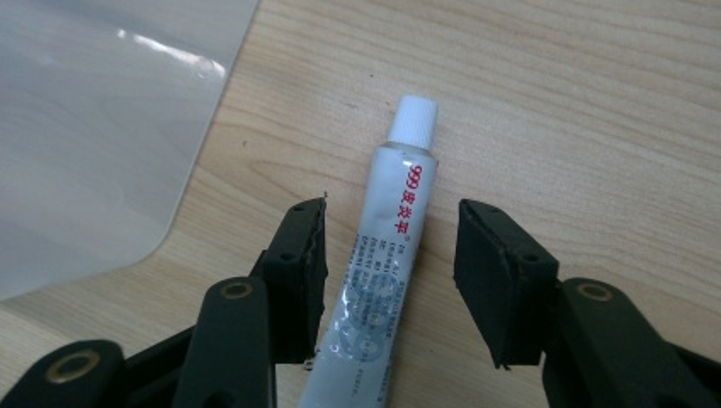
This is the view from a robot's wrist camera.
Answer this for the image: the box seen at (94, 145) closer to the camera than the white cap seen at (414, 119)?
no

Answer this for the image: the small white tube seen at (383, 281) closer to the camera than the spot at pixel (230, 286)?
no

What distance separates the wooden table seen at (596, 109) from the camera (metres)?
0.130 metres

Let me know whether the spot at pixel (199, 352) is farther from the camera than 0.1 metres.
no

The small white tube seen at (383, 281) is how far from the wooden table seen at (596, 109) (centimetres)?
9.6 centimetres

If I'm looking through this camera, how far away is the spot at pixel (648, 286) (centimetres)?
12.8 centimetres

